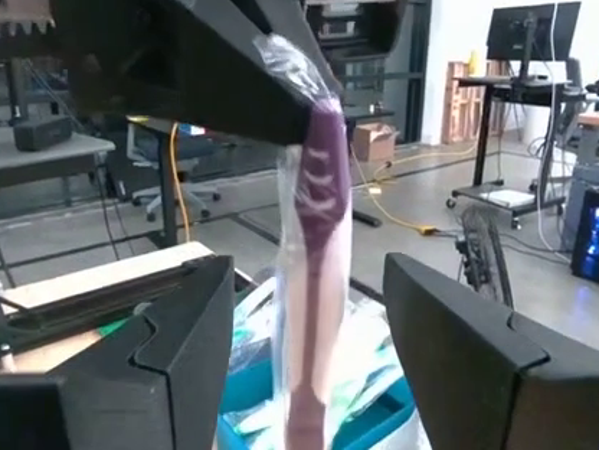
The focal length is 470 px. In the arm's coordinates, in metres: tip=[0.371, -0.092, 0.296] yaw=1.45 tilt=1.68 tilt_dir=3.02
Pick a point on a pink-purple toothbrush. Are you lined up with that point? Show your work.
Pink-purple toothbrush: pixel (323, 183)
Spot straight below the gripper: (318, 269)
Offset right in the picture ≈ 0.001 m
Offset up in the picture ≈ -0.013 m, after correcting for the viewing angle (in raw pixels, the point is above the landing spot)
Picture right, in the arm's axes = (cos(yaw), sin(yaw)) = (cos(1.45), sin(1.45)) = (0.121, 0.993)
Picture up, in the arm's axes = (-sin(yaw), cos(yaw)) = (-0.993, 0.121)
Move = offset right × picture right + offset up × picture up = 0.001 × (0.121, 0.993) + (-0.013) × (-0.993, 0.121) = (0.013, -0.001) m
Goal = tip + move = (0.371, -0.092) + (0.013, -0.001) = (0.384, -0.093) m
Length of the move = √(0.013² + (-0.001)²) = 0.013 m
Lined up (within 0.02 m)? 0.013 < 0.02, so yes
